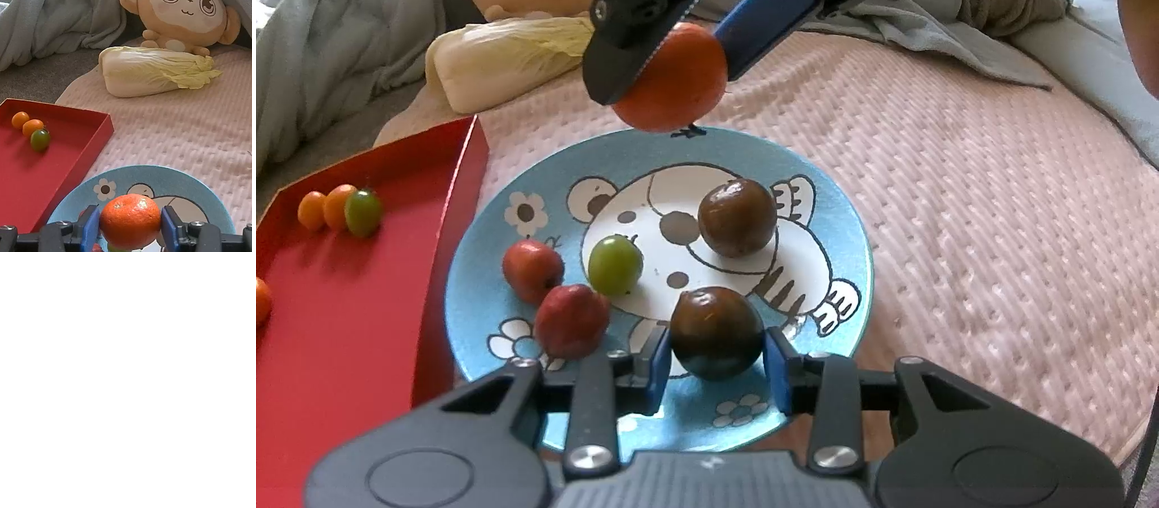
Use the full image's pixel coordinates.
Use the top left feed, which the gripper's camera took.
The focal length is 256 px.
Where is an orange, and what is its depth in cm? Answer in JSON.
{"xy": [130, 226], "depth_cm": 13.4}
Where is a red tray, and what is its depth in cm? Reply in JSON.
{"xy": [2, 177], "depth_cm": 35.4}
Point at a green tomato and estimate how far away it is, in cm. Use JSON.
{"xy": [39, 140], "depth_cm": 36.0}
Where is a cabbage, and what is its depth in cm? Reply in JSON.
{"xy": [151, 72], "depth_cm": 38.0}
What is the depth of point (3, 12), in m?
0.47
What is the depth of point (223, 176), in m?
0.29
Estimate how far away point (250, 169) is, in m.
0.29
